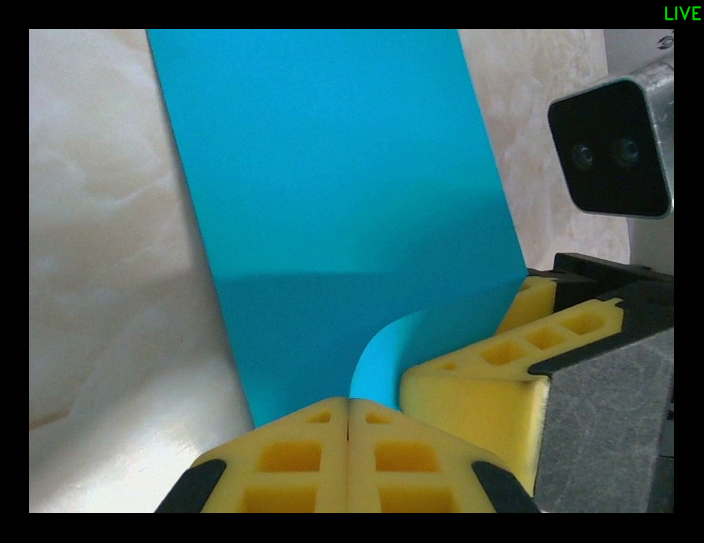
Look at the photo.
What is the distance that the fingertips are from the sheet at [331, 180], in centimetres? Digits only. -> 6.9
